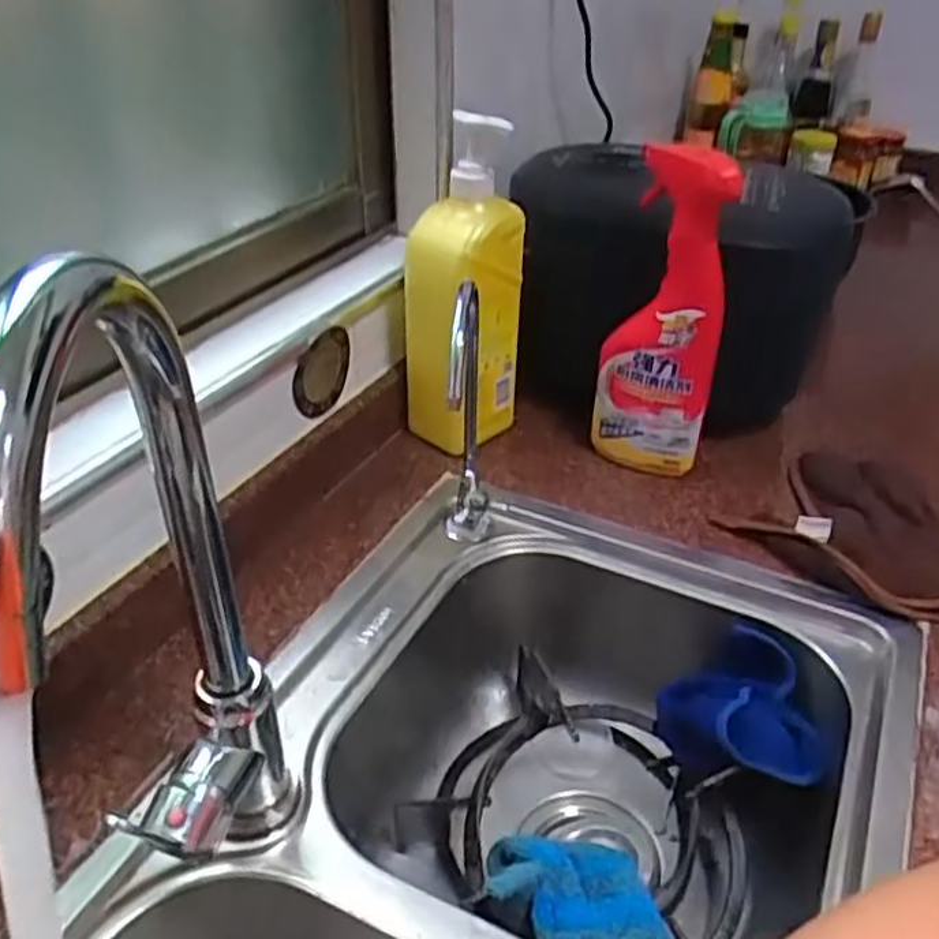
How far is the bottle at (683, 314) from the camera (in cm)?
70.2
